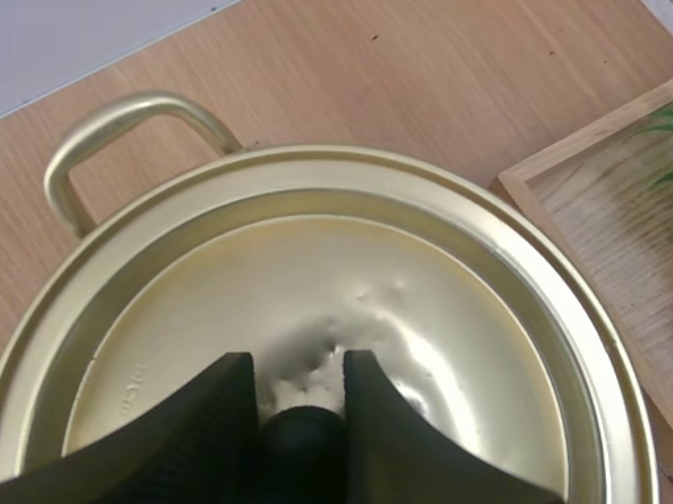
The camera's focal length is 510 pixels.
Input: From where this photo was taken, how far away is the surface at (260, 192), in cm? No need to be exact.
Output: Roughly 15 centimetres.
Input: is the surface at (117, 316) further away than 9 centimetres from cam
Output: Yep
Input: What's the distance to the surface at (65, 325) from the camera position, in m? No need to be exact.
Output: That's 0.14 metres.
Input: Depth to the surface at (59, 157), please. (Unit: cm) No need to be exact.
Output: 14 centimetres or so.
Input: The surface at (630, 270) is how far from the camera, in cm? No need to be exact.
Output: It's about 20 centimetres away.
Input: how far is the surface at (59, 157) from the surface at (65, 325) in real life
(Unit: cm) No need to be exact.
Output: It's about 5 centimetres.
